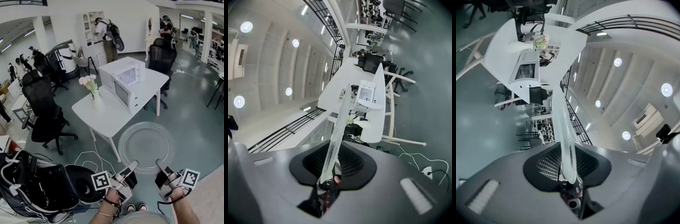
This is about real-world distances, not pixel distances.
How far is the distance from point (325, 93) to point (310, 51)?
401.4cm

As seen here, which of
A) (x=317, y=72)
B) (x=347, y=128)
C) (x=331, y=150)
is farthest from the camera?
(x=317, y=72)

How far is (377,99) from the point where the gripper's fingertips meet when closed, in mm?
870

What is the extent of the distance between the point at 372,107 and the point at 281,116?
15.276ft

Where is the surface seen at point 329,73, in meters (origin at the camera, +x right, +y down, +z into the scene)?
(-1.018, -3.778, 5.830)

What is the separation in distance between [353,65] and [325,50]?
12.195 feet

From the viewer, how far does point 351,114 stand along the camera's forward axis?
3.44 m

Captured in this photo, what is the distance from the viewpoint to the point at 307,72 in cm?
480.9

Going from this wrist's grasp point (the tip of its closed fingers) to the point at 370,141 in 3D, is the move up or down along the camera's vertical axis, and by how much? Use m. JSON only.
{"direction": "down", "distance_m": 0.254}

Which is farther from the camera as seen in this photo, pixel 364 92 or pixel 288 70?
pixel 288 70

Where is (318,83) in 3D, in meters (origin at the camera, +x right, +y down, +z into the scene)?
(-2.242, -3.059, 6.490)

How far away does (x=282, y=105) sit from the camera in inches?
155.00

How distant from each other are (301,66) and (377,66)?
550.4 centimetres

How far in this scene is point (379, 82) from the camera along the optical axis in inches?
33.18

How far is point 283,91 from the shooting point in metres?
3.71

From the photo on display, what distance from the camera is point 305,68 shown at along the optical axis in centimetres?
444.9

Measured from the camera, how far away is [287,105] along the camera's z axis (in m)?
4.18

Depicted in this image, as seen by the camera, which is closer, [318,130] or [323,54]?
[318,130]

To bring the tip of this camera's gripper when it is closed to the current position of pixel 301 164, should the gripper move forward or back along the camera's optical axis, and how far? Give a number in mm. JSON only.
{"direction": "back", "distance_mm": 60}

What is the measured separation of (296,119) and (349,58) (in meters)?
4.91

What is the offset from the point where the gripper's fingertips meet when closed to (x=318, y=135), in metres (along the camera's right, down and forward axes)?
(-1.381, 1.444, 3.837)

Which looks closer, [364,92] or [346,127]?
[364,92]

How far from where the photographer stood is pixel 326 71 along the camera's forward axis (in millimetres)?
5847

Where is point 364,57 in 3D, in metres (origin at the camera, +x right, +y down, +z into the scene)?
(0.571, -1.256, 1.213)

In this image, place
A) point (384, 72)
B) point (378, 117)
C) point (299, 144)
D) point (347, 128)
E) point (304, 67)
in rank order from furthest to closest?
point (304, 67) > point (347, 128) > point (299, 144) > point (384, 72) > point (378, 117)

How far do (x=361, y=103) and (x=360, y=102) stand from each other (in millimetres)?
17

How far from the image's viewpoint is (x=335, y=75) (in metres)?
3.97
